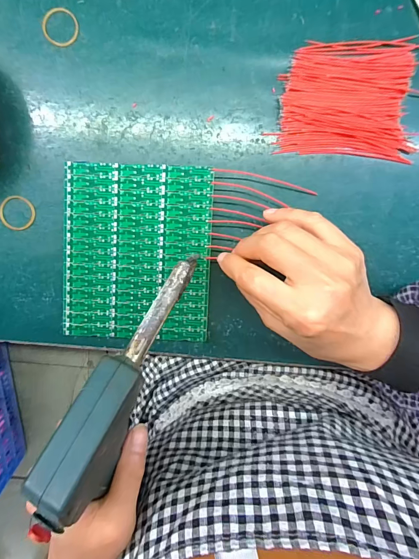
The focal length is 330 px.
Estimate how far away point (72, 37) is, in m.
0.28
